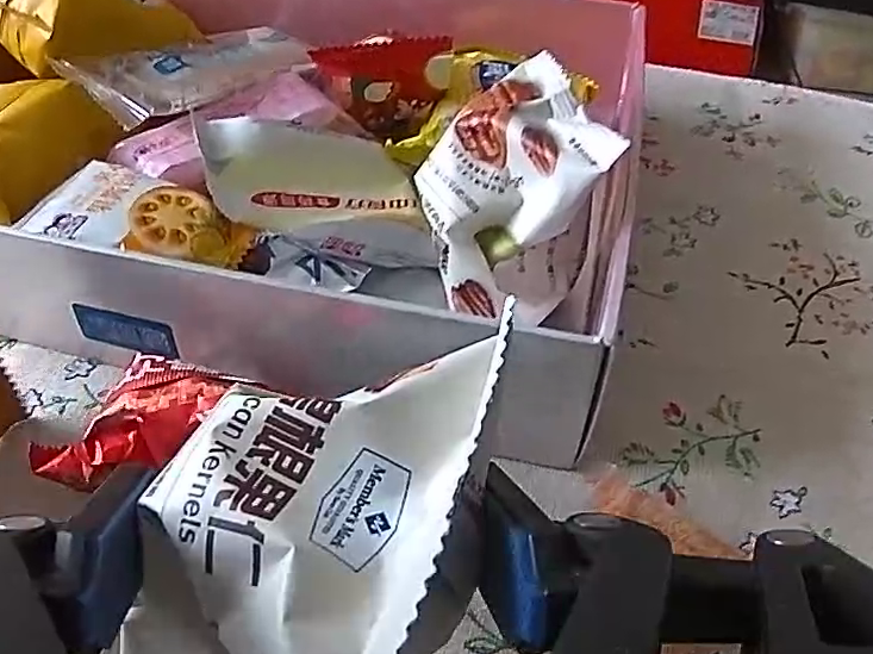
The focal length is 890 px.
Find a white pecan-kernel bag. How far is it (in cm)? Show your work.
Position in the image: (316, 517)
Edges: (154, 483), (479, 530)
Size in pixels = √((479 - 154)² + (530 - 483)²) = 328 px
Physical size ≈ 4.5 cm
Depth = focal length × physical size / size in pixels = 890 × 4.5 / 328 = 12.2 cm
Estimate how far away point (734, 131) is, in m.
0.34
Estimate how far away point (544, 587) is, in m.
0.09
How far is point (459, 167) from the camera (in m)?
0.24
